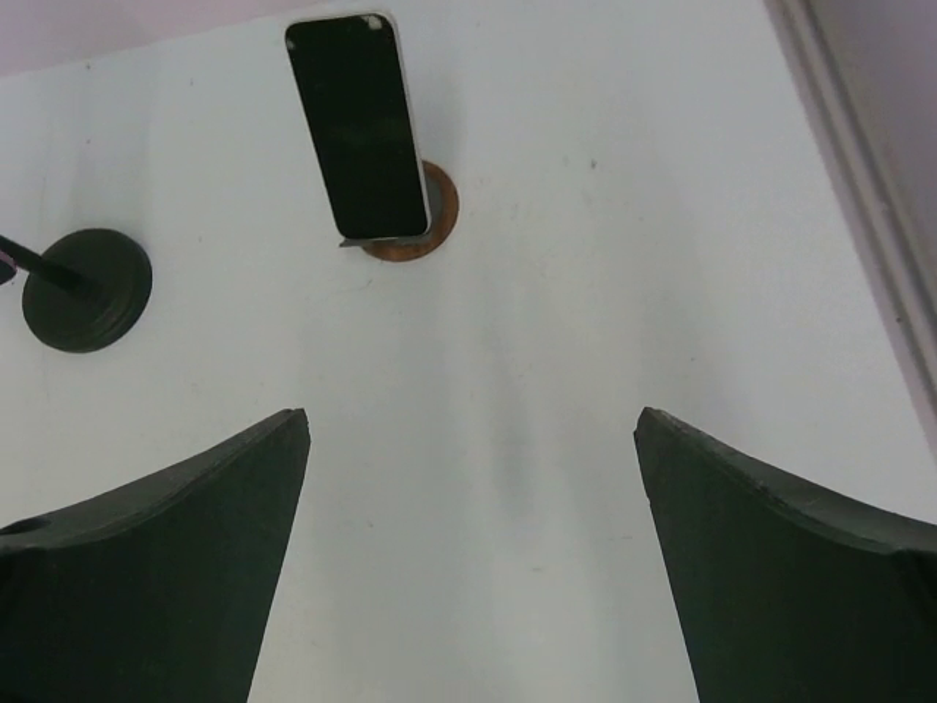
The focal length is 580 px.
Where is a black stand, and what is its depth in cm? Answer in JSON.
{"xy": [85, 293], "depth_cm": 47.4}
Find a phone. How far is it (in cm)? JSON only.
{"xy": [346, 59], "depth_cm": 34.2}
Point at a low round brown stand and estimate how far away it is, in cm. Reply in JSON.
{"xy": [441, 189], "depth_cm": 46.4}
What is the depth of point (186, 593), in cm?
8.9
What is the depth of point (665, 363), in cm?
41.2
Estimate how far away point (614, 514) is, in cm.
38.9
